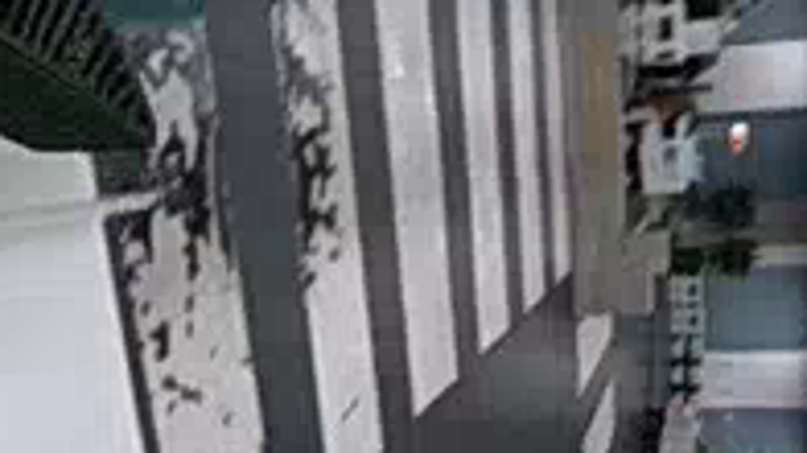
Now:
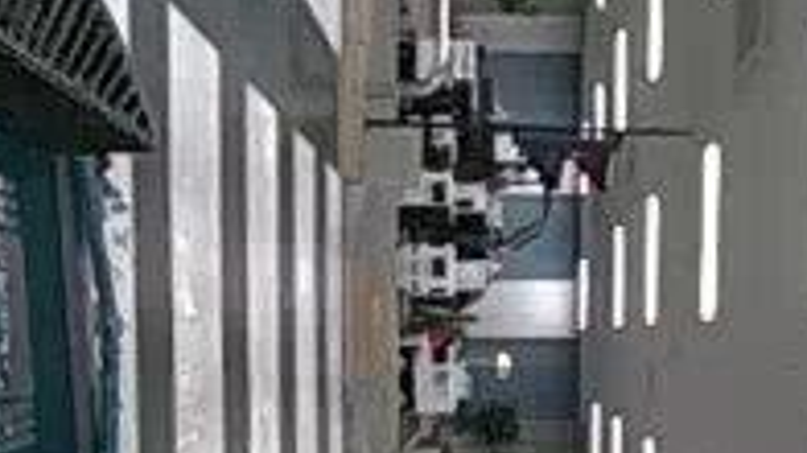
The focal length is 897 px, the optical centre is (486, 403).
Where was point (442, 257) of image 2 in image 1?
[670, 16]
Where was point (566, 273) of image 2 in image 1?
out of view
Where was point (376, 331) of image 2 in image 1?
[600, 102]
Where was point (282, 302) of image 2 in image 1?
[497, 70]
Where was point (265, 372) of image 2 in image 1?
[483, 144]
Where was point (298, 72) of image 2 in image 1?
out of view
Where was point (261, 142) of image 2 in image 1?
out of view
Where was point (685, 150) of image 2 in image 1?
out of view
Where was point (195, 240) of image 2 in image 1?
out of view
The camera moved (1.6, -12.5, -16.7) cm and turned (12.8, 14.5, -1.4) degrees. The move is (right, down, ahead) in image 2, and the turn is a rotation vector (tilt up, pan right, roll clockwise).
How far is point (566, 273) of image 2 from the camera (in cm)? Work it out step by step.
Same point in image 1: out of view, so can't triangulate
Depth by eye ≈ 1406.2 cm
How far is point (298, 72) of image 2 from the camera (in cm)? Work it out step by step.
Same point in image 1: out of view, so can't triangulate
Depth by eye ≈ 491.7 cm
